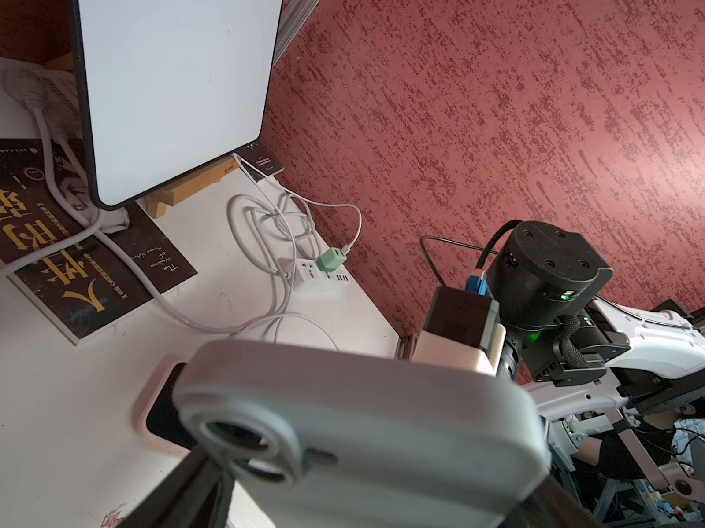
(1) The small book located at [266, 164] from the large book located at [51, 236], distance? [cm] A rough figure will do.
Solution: approximately 45cm
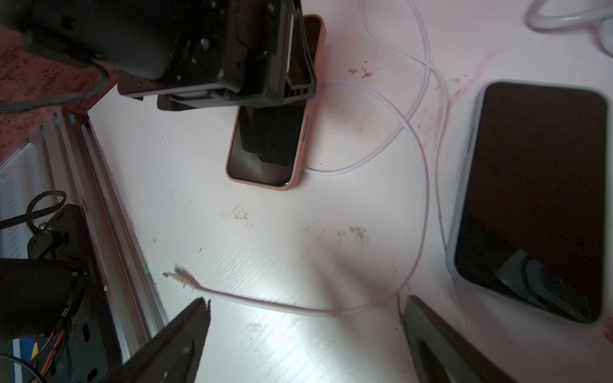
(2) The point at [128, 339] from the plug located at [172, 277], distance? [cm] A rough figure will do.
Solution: approximately 6cm
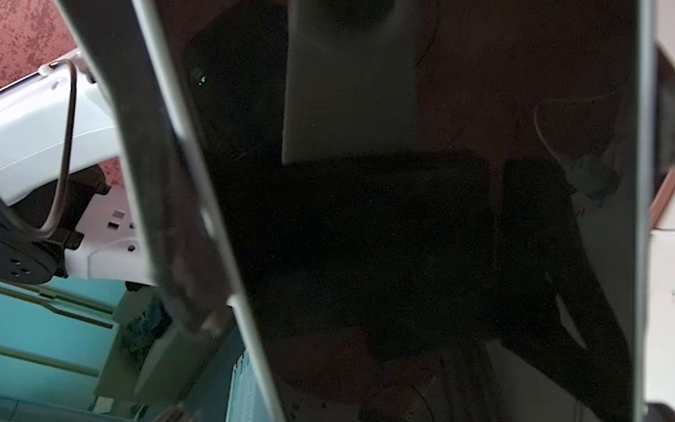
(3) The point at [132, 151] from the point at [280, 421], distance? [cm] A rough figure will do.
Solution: approximately 6cm
